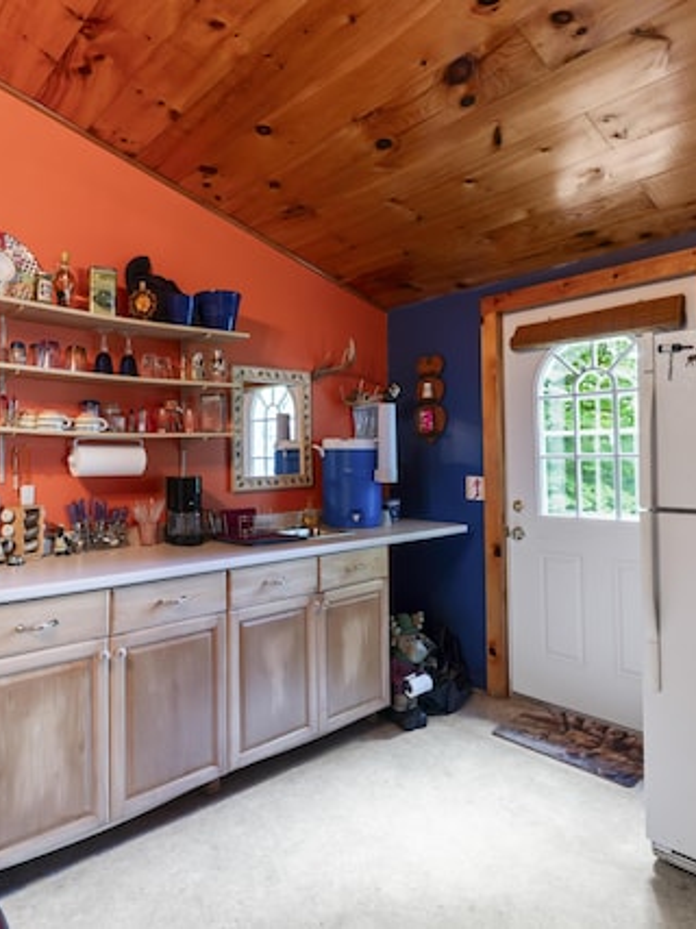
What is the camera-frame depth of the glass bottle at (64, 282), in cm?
238.6
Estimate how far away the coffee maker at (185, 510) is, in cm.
260.7
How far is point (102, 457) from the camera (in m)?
2.508
